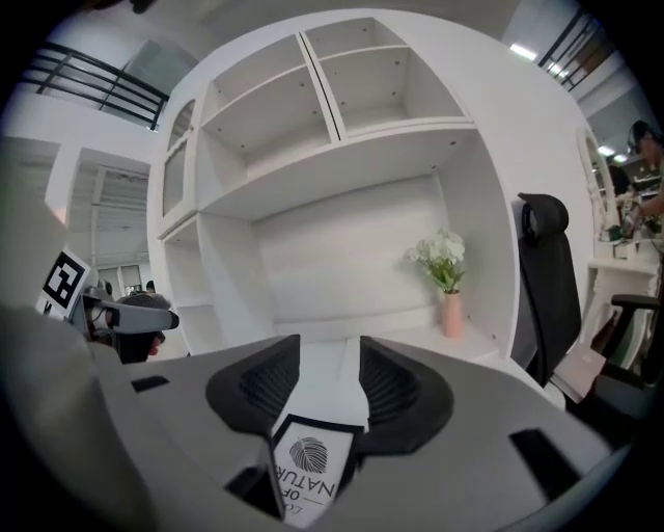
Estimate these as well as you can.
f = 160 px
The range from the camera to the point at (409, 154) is 30 cm.
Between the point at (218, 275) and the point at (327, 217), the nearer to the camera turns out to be the point at (218, 275).
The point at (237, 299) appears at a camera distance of 44 cm.
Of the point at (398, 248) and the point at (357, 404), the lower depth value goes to the point at (357, 404).
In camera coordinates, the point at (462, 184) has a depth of 30 cm.
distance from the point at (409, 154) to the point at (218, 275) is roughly 59 cm
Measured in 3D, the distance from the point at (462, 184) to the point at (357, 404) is 56 cm.
